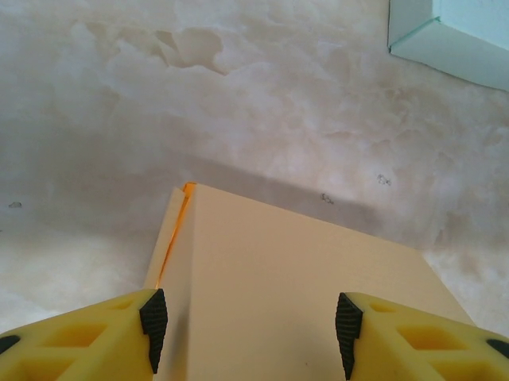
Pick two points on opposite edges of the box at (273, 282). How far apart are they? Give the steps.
True size ≈ 16.4 cm
Endpoints: (145, 282), (441, 282)
Apparent size = 441 − 145 = 296 px
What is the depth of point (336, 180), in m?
0.219
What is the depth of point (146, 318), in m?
0.079
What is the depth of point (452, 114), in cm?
26.4
